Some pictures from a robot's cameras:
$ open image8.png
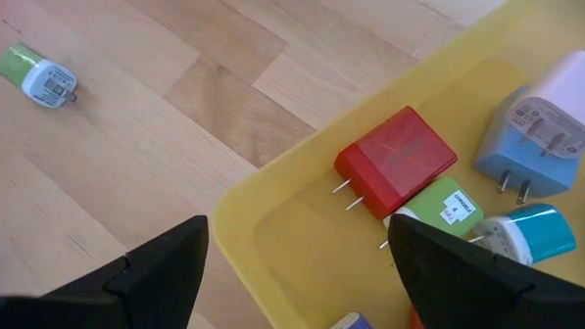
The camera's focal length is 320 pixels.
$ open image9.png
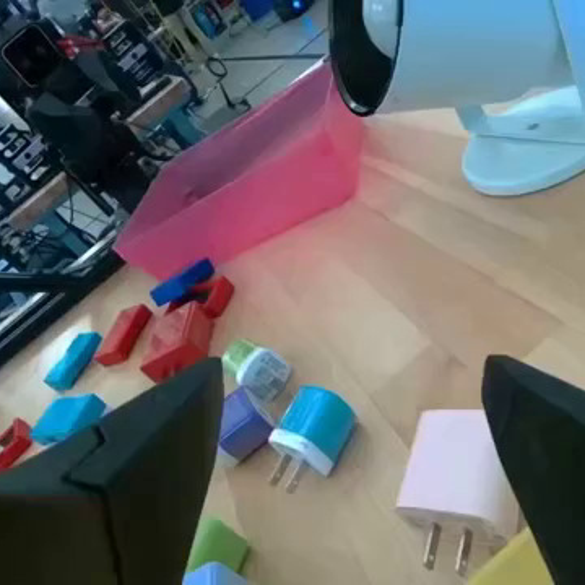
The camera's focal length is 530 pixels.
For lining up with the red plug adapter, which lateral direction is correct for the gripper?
Left
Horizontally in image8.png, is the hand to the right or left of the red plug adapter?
Left
